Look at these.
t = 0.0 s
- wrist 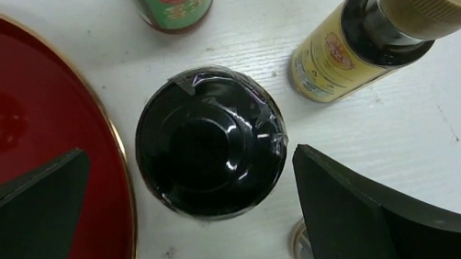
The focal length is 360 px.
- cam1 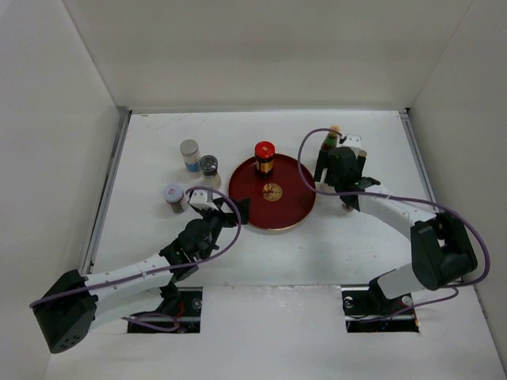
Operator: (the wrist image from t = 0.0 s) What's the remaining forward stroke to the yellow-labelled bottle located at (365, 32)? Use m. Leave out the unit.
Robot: 0.026
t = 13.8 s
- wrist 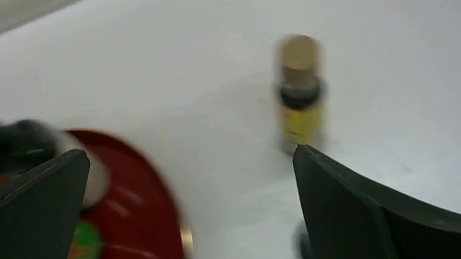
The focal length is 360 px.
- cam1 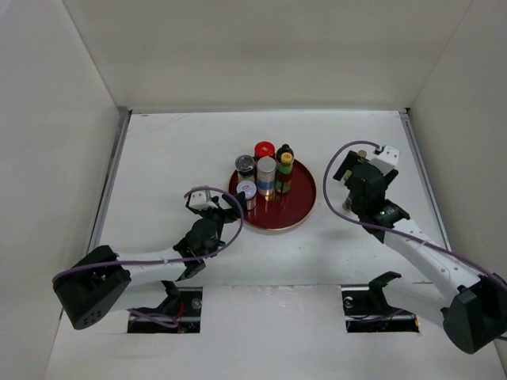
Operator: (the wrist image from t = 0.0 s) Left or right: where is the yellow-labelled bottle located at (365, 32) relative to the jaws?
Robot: right
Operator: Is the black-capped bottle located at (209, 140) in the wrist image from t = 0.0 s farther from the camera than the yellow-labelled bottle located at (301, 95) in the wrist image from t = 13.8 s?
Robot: No.
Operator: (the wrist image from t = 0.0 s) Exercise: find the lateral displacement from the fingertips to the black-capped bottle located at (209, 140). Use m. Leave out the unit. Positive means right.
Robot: 0.007
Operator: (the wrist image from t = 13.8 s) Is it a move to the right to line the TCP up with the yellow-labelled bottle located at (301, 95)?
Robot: Yes.
